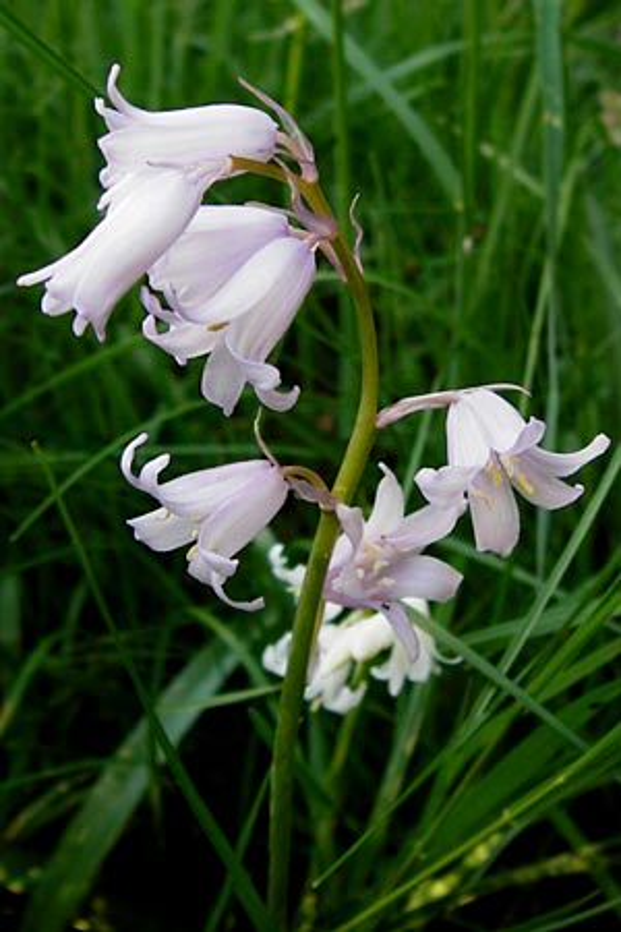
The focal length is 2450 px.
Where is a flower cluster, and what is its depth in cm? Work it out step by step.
Position in the image: (237, 340)
Edge pixels: (112, 67), (435, 657)
Size in pixels = √((435 - 112)² + (657 - 67)²) = 673 px
True size ≈ 7.5 cm
Depth = focal length × true size / size in pixels = 2450 × 7.5 / 673 = 27.3 cm
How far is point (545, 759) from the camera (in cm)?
32.2
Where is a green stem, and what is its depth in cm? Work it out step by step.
Position in the image: (313, 580)
Edge pixels: (276, 922), (319, 189)
Size in pixels = √((319 - 276)² + (922 - 189)²) = 734 px
True size ≈ 8.8 cm
Depth = focal length × true size / size in pixels = 2450 × 8.8 / 734 = 29.4 cm
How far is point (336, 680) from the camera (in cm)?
35.6
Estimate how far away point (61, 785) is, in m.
0.390
